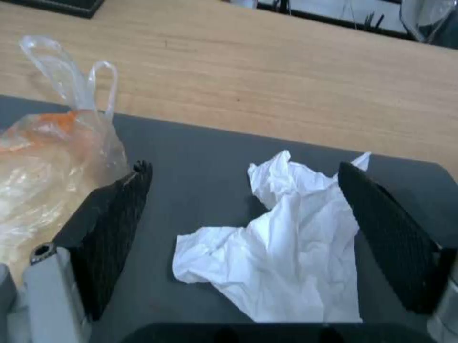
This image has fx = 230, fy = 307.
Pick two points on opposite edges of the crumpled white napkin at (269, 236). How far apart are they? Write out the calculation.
Actual span ≈ 12.0 cm
Opposite edges: (177, 236), (355, 236)
Span in the image = 355 − 177 = 178 px
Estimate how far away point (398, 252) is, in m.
0.083
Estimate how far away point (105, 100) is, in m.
0.210
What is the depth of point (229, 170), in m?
0.192
